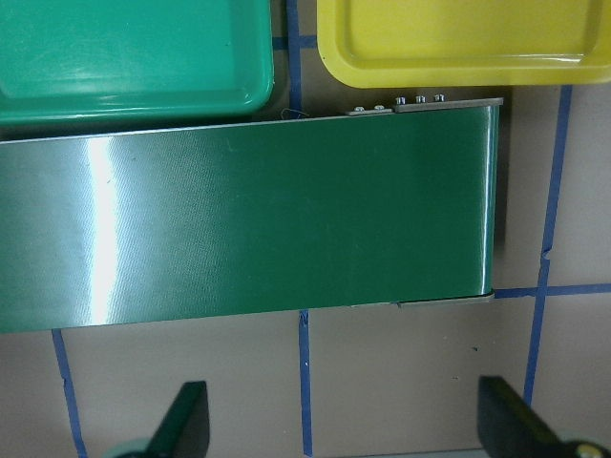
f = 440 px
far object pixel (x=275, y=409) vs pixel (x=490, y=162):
pixel (x=275, y=409)
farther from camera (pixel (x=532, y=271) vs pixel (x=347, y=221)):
pixel (x=532, y=271)
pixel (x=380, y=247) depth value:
35 centimetres
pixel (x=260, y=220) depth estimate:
34 centimetres
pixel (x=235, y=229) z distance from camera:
34 centimetres
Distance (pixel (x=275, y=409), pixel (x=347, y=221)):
24 centimetres
